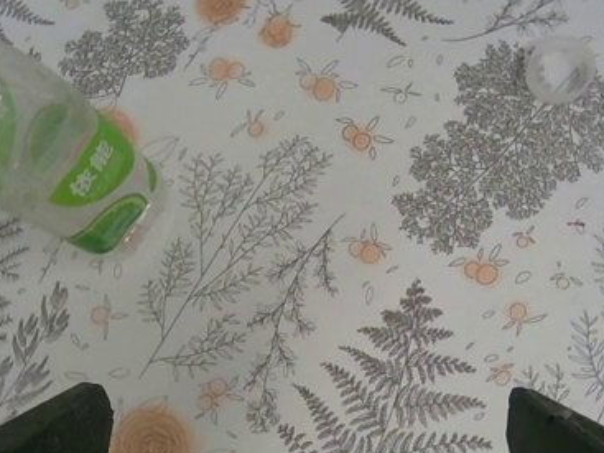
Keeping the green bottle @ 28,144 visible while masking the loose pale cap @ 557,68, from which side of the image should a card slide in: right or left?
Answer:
right
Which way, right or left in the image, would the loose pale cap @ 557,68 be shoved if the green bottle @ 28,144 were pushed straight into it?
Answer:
right
